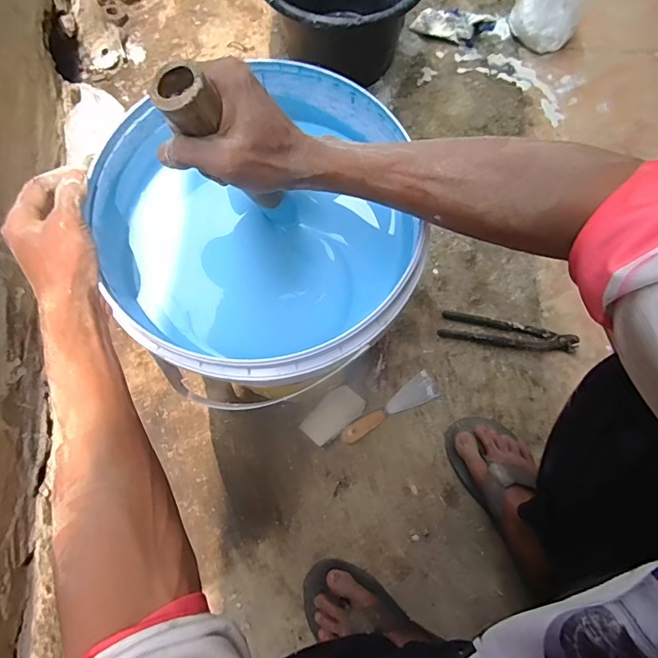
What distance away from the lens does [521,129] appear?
846mm

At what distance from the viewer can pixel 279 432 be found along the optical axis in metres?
0.678

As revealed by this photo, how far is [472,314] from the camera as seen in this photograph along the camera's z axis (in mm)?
734

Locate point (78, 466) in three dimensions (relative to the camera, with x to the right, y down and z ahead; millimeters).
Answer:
(-169, 93, 294)

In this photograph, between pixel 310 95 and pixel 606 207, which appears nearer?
pixel 606 207

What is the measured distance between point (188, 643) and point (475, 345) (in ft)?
1.944

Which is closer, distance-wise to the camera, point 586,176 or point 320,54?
point 586,176

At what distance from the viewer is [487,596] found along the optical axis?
60.3 centimetres

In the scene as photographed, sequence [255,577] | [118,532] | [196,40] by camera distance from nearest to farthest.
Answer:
[118,532]
[255,577]
[196,40]

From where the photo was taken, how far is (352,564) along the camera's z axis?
0.624 meters

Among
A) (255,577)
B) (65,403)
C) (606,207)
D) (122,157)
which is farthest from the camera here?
(255,577)

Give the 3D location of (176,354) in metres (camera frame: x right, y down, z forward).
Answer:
(-0.125, 0.021, 0.358)

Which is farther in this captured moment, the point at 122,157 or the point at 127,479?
the point at 122,157

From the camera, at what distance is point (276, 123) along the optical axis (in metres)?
0.314

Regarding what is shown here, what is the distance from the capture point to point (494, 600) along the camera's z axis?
0.600 meters

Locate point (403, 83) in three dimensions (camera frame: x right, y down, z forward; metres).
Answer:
(0.153, -0.497, 0.877)

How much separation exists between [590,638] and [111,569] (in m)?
0.274

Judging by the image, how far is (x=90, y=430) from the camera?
1.006 ft

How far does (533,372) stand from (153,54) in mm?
973

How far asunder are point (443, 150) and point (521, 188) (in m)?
0.062

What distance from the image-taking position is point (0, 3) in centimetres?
70.5

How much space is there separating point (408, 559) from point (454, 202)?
0.535m

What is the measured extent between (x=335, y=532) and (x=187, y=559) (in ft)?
1.224
